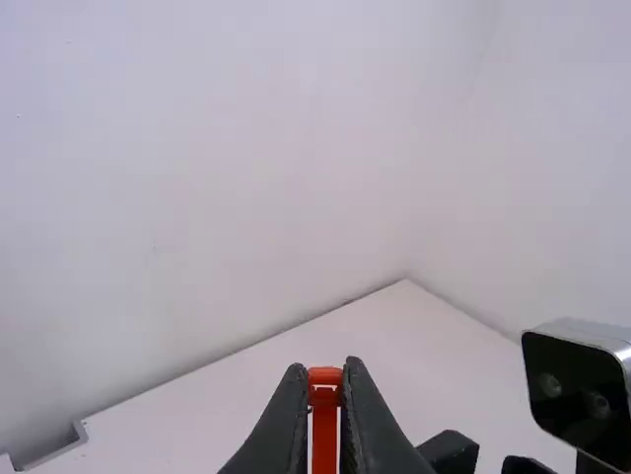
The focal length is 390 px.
(1) Estimate the camera's range to the point at (502, 406). A rough figure will do.
Solution: About 657 mm from the camera.
(2) Estimate depth: the point at (144, 356). A rough figure will do.
Solution: Maybe 506 mm.
(3) ok so the point at (347, 395) and the point at (573, 315), which one is further away from the camera in this shot
Solution: The point at (573, 315) is further away.
(4) Please determine how far apart the point at (347, 395) and the point at (502, 406) are. A rough figure will do.
Solution: About 702 mm.
(5) Of the point at (84, 371) and the point at (160, 107), is the latter farther from the camera? Answer yes or no.
Solution: No.
(6) Based on this photo, what's the distance between the point at (160, 107) and the point at (573, 315)? A rough figure will do.
Solution: Estimated: 834 mm.
(7) Give me the depth of the point at (372, 45). A rough figure will do.
Solution: The depth is 578 mm.
